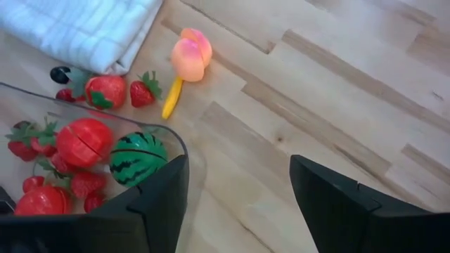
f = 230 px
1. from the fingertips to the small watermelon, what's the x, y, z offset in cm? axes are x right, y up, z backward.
(-9.7, -1.4, -12.0)
